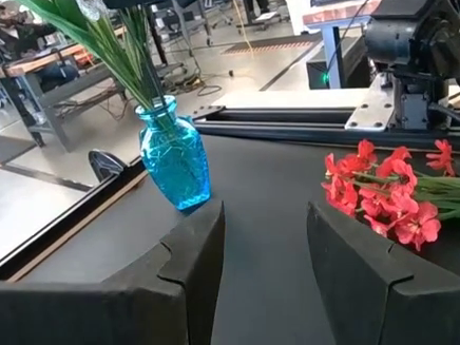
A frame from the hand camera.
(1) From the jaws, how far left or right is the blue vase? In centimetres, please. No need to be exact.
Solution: 8 centimetres to the left
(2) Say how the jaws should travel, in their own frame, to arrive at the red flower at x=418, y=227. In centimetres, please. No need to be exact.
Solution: 12 centimetres to the right, 8 centimetres down and 12 centimetres forward
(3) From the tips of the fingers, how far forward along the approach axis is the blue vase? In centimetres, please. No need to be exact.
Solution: approx. 25 centimetres
